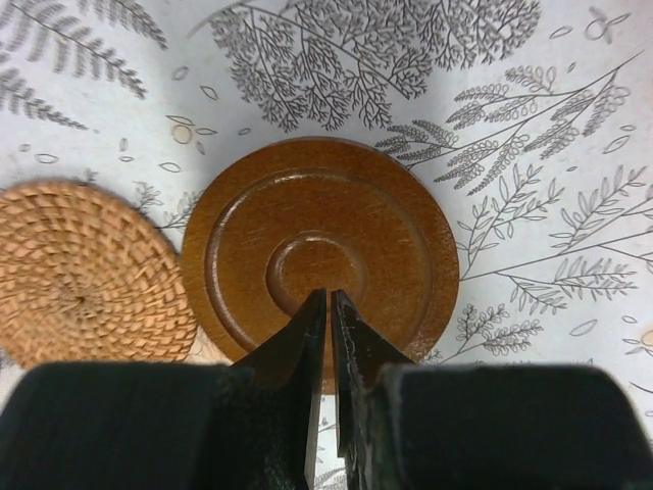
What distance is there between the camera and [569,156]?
14.4cm

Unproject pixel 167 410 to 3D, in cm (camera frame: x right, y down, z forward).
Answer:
(-1.3, 1.3, 3.1)

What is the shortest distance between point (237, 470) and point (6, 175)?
7.34 inches

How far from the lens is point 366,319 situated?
16.3 centimetres

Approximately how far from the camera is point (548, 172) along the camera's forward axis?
14.6 cm

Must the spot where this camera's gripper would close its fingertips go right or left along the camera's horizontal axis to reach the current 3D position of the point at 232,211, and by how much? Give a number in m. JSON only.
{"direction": "left", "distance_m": 0.037}

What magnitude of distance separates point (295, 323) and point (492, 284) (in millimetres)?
95

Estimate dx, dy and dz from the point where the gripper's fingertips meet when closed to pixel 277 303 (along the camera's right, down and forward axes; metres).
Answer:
(-0.021, 0.004, 0.016)

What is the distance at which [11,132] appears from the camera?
156 mm

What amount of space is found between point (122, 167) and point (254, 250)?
0.204ft

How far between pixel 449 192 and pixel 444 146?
0.017 m

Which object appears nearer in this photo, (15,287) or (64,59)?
(64,59)

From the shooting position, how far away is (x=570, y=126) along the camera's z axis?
0.460ft

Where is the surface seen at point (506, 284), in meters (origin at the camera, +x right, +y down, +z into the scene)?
(0.072, 0.014, 0.163)

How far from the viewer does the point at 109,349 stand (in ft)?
0.601

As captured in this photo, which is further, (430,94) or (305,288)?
(305,288)

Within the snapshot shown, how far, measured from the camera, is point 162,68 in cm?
14.3

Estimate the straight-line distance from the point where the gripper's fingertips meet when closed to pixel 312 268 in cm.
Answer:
1.6

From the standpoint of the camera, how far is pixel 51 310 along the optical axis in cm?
17.8

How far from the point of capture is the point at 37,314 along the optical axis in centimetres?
17.9

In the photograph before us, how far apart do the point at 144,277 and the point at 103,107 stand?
0.224 ft

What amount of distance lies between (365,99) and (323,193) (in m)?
0.036

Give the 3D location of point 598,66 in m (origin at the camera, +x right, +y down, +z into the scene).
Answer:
(0.090, -0.062, 0.133)

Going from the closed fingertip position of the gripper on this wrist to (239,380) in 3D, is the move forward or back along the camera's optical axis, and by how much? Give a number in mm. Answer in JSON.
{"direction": "back", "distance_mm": 115}

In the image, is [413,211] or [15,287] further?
[15,287]
